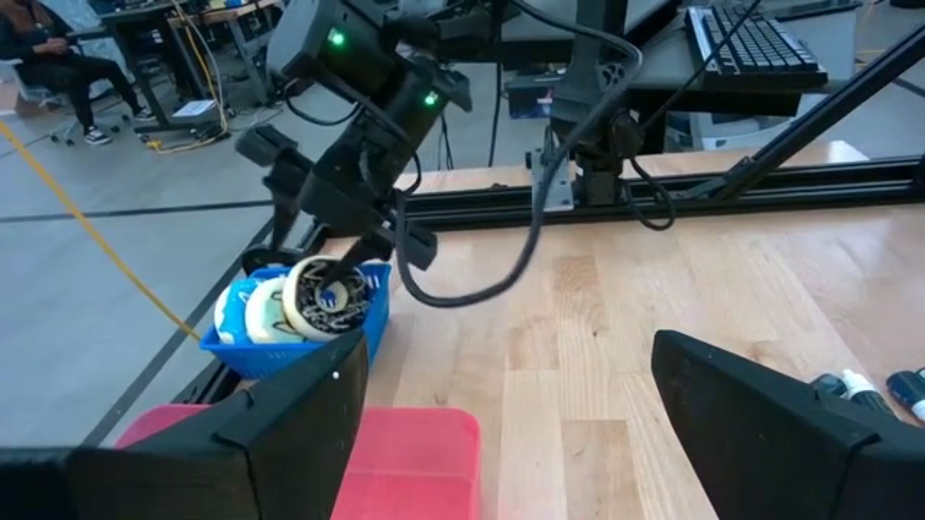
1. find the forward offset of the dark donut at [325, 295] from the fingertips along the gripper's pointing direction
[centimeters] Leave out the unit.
29.6
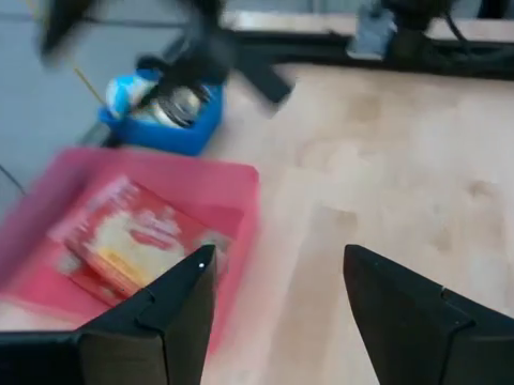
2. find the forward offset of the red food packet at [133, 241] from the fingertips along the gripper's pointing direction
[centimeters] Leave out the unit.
21.3
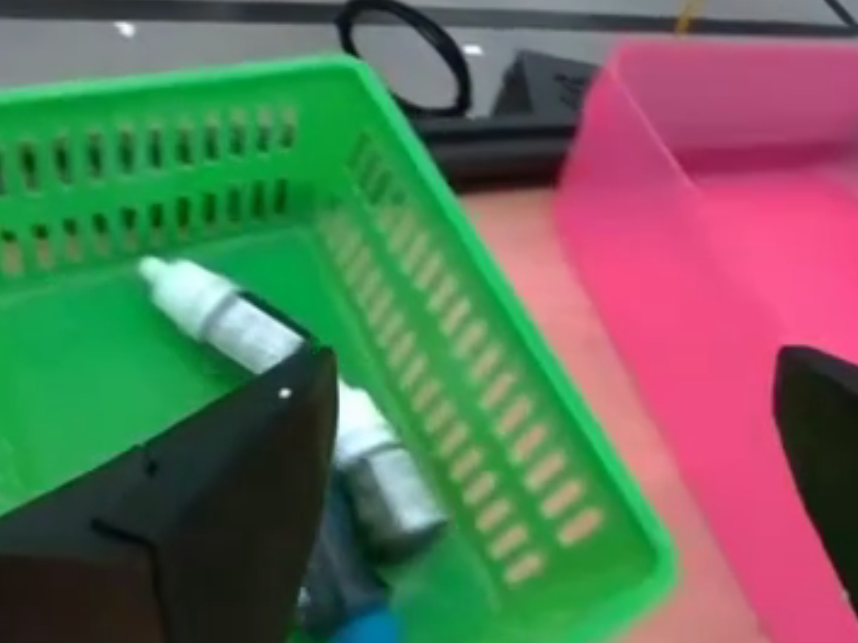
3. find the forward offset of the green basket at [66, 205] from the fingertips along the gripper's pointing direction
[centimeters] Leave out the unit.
8.5
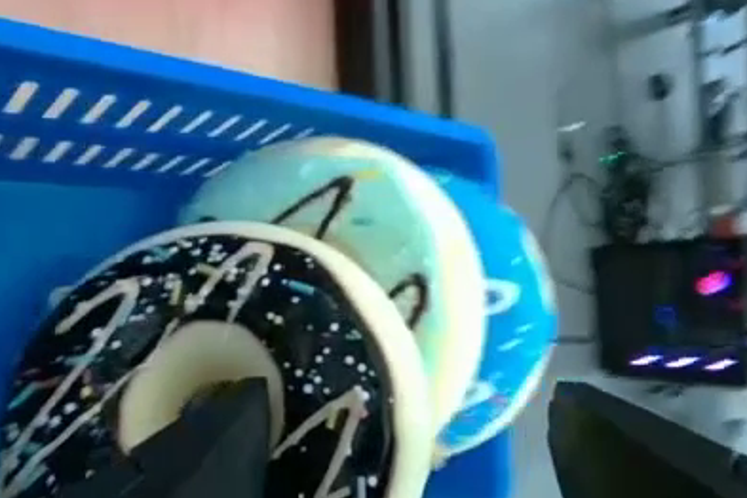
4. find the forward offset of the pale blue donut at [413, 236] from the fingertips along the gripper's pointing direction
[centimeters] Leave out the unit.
2.9
